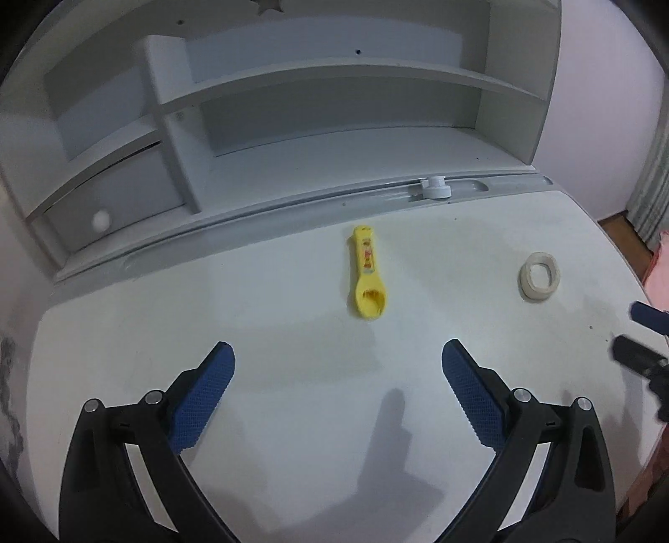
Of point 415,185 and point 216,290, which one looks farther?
point 415,185

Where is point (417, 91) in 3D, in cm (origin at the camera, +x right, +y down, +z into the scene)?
(13.2, -29.1, 32.1)

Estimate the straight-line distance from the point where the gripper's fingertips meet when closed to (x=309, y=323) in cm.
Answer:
3.4

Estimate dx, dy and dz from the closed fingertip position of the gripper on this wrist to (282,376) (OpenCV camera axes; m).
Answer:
(-0.031, 0.026, 0.008)

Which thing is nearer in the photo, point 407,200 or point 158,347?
point 158,347

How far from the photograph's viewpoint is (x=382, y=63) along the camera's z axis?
0.174 meters

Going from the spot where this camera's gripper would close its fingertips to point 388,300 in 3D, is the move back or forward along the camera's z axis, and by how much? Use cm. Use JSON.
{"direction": "forward", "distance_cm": 3.7}

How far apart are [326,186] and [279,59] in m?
0.199

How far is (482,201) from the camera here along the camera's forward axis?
237mm

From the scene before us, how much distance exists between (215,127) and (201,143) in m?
0.057

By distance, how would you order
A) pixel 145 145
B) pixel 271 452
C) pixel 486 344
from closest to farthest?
1. pixel 271 452
2. pixel 486 344
3. pixel 145 145

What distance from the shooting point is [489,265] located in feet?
0.600

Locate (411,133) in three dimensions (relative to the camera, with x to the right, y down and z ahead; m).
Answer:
(0.120, -0.221, 0.350)

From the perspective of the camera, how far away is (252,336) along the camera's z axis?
0.155m

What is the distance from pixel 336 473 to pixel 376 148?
34.1 cm

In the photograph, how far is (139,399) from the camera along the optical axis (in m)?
0.122

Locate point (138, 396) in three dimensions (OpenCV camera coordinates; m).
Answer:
(-0.137, 0.086, 0.124)

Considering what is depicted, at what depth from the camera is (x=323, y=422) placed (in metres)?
0.122

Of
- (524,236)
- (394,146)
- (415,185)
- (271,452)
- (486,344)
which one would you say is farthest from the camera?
(394,146)

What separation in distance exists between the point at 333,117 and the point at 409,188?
0.182 m

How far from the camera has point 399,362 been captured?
14.1 centimetres

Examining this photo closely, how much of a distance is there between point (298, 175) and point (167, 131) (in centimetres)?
15.1

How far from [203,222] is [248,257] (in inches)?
3.09

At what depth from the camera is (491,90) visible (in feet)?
0.662

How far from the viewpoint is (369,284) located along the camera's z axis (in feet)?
0.540

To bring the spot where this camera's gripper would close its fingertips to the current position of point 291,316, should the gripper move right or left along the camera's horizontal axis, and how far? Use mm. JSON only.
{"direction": "left", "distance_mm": 28}
